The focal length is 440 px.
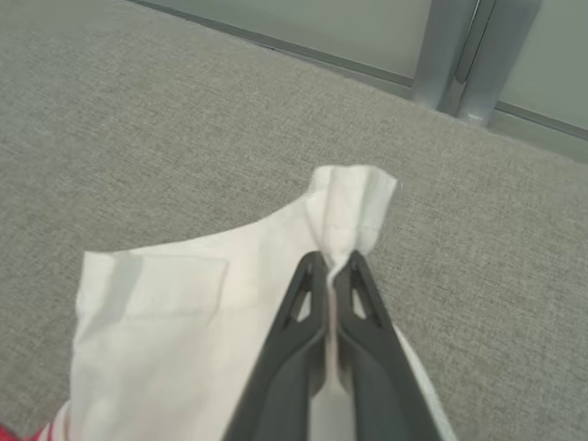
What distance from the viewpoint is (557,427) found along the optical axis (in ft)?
0.426

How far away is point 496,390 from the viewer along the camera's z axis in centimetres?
13.6

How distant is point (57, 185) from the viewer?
0.189m

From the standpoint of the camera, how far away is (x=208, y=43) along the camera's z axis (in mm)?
253
